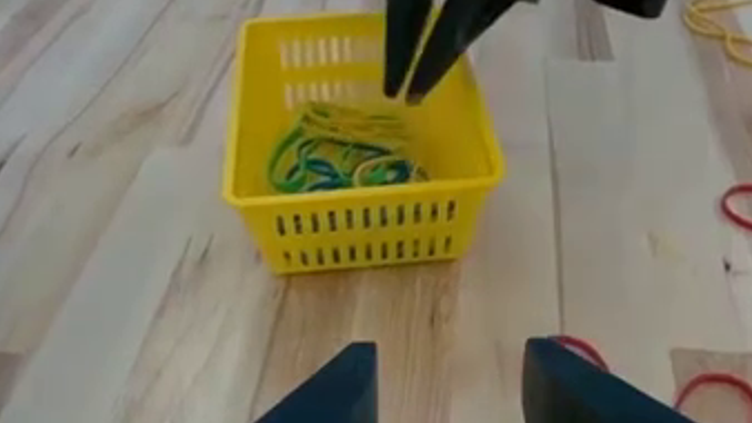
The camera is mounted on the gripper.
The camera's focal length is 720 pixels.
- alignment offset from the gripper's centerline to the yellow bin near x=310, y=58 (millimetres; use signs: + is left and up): [56, 18]
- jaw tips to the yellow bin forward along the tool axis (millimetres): 313
